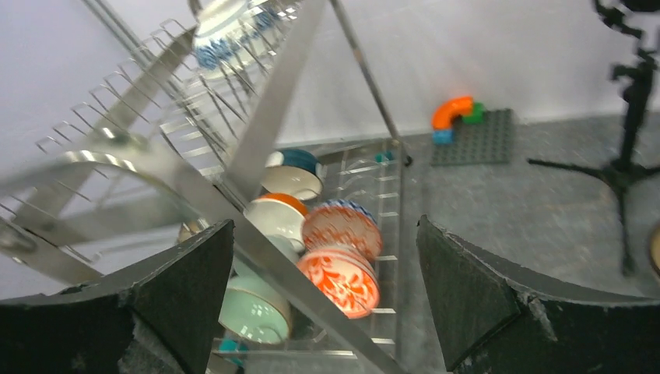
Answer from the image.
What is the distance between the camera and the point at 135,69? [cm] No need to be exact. 82
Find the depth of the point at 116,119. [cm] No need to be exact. 37
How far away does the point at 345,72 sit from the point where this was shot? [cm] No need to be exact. 67
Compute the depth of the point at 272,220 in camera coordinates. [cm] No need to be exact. 57
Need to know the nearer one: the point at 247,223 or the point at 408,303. point at 247,223
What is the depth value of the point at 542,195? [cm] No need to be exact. 49
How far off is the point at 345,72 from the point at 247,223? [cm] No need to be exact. 55
